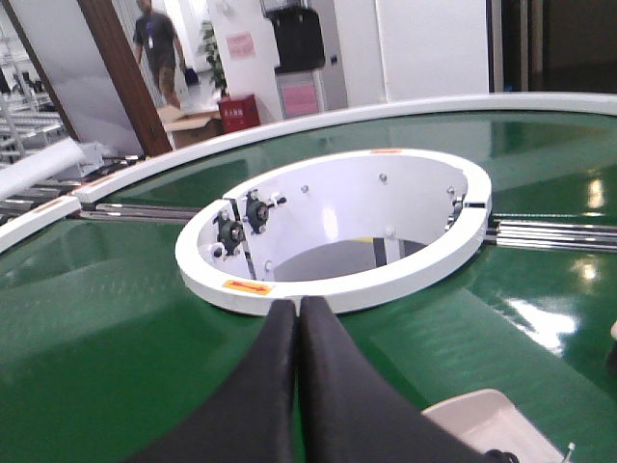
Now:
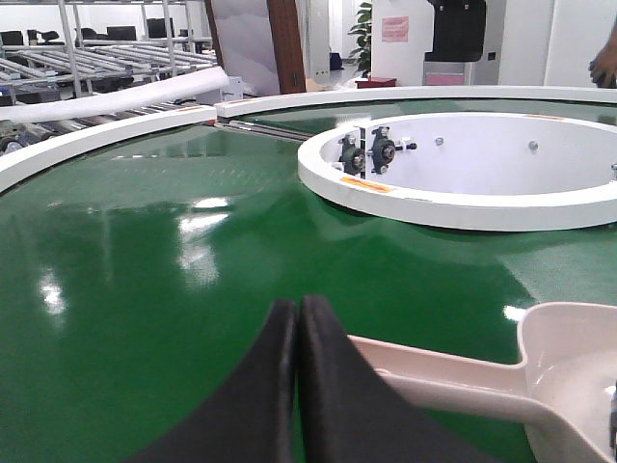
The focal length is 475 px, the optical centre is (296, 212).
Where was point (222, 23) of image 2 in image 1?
[61, 88]
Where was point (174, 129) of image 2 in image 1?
[37, 234]
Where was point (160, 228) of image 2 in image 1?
[51, 390]
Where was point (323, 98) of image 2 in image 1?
[187, 156]
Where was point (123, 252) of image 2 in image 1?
[19, 440]
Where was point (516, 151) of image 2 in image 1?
[371, 184]
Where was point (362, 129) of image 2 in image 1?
[233, 200]
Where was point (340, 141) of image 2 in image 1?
[215, 220]
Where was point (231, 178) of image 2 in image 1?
[113, 298]
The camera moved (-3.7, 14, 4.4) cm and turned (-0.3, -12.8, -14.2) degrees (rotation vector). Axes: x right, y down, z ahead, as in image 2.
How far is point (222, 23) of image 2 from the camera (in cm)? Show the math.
Match in image 1: (61, 88)
Lens distortion: small
Without the rotation = (61, 88) rotated by (0.3, 12.8, 14.2) degrees = (215, 57)
Shift in y = 57 − 23 = 34 px
Pixels from centre = 57 − 212 = -155 px
Depth = (focal length × move down − pixels from centre × move ahead) ÷ shift = (475 × 14 − (-155) × 4.4) ÷ 34 = (6650 − (-682)) ÷ 34 = 7332 ÷ 34 = 215.6 cm
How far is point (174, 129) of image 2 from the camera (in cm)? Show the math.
Match in image 1: (37, 234)
Lens distortion: small
Without the rotation = (37, 234) rotated by (0.3, 12.8, 14.2) degrees = (163, 183)
Shift in y = 183 − 129 = 54 px
Pixels from centre = 183 − 212 = -29 px
Depth = (focal length × move down − pixels from centre × move ahead) ÷ shift = (475 × 14 − (-29) × 4.4) ÷ 54 = (6650 − (-127.6)) ÷ 54 = 6777.6 ÷ 54 = 125.5 cm
